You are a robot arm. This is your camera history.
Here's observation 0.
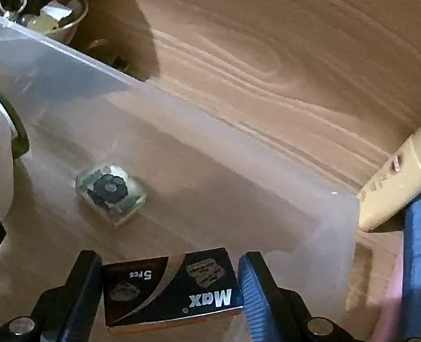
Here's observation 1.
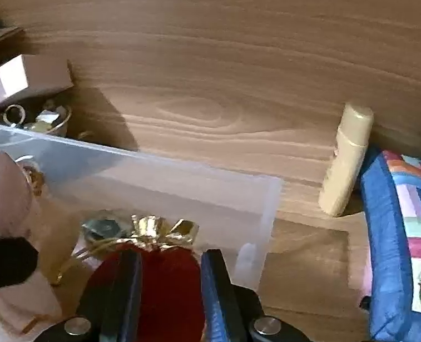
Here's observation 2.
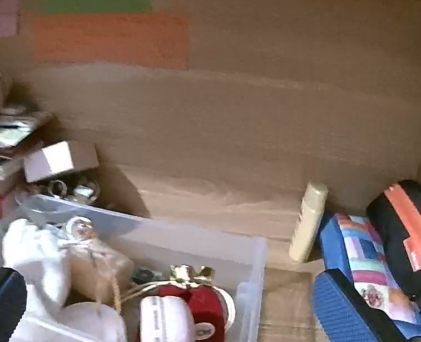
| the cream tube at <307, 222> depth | 39.5 centimetres. |
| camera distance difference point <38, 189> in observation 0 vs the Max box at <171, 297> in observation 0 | 7.3 centimetres. |
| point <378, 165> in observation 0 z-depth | 27.0 centimetres. |
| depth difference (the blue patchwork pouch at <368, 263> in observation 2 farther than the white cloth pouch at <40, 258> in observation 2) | 7.3 centimetres. |
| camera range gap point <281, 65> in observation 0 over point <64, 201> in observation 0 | 6.1 centimetres. |
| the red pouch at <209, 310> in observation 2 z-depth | 28.4 centimetres. |
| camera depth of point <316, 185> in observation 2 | 39.2 centimetres. |
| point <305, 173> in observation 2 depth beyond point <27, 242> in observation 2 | 17.8 centimetres. |
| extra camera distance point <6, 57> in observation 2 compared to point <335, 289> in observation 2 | 30.4 centimetres. |
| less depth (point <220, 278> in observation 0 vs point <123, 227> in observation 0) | Point <220, 278> in observation 0. |
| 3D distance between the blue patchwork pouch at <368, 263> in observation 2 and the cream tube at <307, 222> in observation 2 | 9.8 centimetres. |
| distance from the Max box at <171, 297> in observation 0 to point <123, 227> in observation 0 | 8.6 centimetres. |
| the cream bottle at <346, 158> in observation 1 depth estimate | 27.0 centimetres. |
